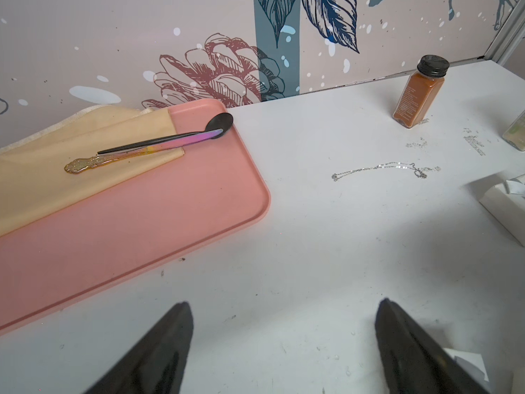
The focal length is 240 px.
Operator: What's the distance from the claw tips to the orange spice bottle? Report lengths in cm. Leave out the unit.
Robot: 41
